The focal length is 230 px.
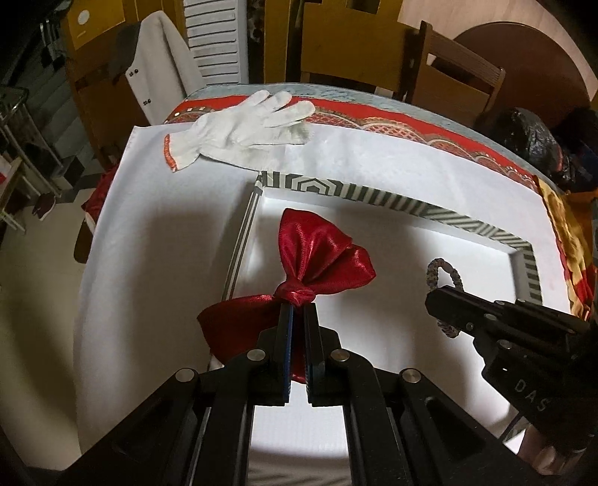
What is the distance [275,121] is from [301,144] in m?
0.049

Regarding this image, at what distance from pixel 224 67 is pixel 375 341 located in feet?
3.050

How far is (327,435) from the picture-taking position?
0.428 feet

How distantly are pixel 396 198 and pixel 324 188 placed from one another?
0.061m

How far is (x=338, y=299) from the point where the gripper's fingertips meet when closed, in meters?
0.053

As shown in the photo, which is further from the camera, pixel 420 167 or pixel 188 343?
pixel 420 167

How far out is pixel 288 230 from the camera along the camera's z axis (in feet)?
0.451

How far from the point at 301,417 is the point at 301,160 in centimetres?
23.7

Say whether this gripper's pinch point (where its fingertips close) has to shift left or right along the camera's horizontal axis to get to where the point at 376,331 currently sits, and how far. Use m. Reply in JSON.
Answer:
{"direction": "right", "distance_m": 0.060}

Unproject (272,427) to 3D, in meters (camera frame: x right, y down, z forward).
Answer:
(-0.020, 0.128, 0.131)

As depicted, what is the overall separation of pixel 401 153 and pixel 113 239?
0.351 m

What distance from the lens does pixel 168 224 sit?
19.1 cm

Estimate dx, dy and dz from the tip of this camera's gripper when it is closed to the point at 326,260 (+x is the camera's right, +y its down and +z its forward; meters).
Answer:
(0.015, -0.030, 0.001)

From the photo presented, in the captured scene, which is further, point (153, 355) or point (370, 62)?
point (370, 62)

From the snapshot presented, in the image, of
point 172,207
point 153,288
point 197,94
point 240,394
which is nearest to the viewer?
point 240,394

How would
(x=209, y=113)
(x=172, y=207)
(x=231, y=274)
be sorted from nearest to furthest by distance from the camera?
(x=231, y=274)
(x=172, y=207)
(x=209, y=113)

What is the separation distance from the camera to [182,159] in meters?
0.214

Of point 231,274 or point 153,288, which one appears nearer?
point 231,274

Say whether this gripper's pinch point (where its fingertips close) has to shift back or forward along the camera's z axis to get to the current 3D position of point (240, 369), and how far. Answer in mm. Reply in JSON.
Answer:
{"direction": "back", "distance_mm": 59}

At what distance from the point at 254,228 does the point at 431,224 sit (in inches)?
6.53

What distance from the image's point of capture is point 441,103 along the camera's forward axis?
55.0 centimetres

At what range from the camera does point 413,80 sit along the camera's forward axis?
50.5 centimetres

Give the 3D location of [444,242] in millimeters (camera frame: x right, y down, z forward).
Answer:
(148, -9, 202)

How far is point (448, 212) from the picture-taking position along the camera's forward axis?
176 mm

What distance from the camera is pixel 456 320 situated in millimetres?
109

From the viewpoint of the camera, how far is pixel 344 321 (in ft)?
0.548

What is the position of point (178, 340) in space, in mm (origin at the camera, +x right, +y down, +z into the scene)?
(-94, 70, 152)
